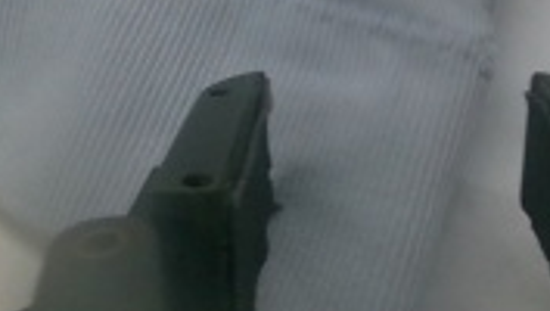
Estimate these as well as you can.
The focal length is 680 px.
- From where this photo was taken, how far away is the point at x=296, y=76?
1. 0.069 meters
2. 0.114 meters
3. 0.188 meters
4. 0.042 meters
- 2. 0.114 meters
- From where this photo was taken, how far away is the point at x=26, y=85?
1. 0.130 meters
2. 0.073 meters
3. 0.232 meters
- 1. 0.130 meters
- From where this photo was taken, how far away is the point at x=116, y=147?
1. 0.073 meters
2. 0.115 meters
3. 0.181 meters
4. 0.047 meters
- 2. 0.115 meters
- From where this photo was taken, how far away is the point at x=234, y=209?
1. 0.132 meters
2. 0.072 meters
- 2. 0.072 meters
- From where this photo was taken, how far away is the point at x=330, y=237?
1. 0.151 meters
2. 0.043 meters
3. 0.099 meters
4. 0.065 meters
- 3. 0.099 meters
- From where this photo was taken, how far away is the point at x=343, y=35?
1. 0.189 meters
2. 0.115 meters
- 2. 0.115 meters
